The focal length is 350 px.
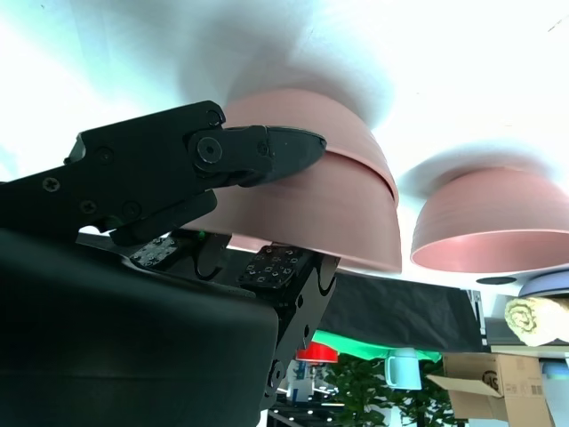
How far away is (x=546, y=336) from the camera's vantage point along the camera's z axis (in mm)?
472

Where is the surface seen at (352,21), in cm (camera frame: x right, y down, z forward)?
(2.8, -8.3, 14.9)

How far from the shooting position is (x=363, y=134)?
0.550 ft

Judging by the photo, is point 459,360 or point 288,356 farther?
point 459,360

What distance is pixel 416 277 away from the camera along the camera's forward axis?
0.57m

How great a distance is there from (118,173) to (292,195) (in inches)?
2.47

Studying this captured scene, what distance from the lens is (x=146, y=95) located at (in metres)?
0.20

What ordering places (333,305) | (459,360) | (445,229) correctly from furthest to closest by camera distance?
1. (459,360)
2. (333,305)
3. (445,229)

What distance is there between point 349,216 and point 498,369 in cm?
179.6

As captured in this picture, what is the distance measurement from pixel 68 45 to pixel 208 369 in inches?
7.05

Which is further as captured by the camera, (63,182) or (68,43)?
(68,43)

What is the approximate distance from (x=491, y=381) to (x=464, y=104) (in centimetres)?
177.2

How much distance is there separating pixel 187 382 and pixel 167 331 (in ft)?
0.04

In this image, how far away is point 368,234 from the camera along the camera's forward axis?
136 millimetres

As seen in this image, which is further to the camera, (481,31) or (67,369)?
(481,31)

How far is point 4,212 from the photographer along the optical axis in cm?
6.2

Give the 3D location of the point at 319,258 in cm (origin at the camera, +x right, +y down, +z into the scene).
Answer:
(1.2, 1.6, 12.9)

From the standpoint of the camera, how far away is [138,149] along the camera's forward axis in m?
0.08

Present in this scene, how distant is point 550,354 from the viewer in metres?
1.42

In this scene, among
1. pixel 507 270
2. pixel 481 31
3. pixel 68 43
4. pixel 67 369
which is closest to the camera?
pixel 67 369

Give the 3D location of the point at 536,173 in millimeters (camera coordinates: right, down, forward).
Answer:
(184, -31, 256)

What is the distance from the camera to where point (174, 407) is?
6.6 cm

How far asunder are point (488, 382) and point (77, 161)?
6.298 feet
